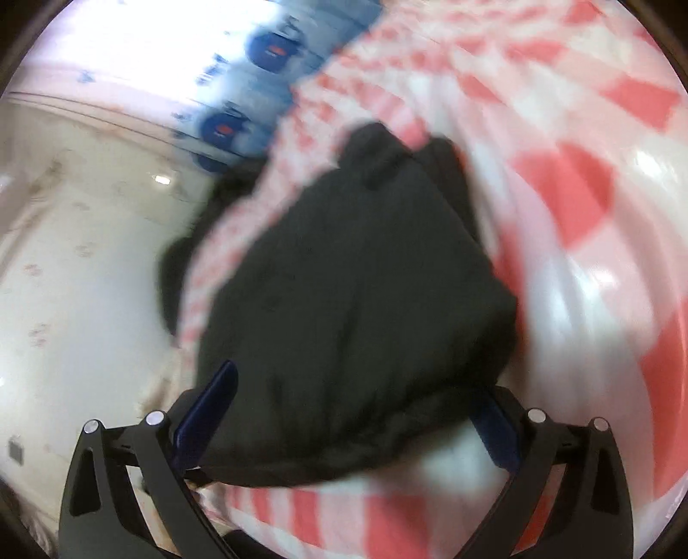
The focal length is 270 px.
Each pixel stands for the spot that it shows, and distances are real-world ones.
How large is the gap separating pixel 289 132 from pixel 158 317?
970 millimetres

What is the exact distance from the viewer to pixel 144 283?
1.029 metres

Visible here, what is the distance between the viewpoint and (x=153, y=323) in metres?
0.966

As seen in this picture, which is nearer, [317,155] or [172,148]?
[317,155]

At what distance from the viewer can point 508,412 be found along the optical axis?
2.66 inches

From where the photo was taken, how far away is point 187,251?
3.327ft

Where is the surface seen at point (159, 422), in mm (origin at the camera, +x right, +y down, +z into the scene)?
(-59, 43, 61)

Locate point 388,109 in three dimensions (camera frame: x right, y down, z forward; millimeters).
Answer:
(54, -227, 282)

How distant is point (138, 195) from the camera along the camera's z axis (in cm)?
107.8

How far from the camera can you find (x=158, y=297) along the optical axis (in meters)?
1.050

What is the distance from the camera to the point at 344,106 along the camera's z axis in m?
0.468

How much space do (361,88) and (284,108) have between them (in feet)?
2.221

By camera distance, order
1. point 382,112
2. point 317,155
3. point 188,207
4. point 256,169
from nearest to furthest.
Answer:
point 382,112
point 317,155
point 256,169
point 188,207

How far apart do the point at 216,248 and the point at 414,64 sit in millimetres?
905

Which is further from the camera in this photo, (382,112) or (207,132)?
(207,132)

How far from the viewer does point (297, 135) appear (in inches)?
27.21

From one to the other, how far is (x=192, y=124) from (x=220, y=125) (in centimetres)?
13.1
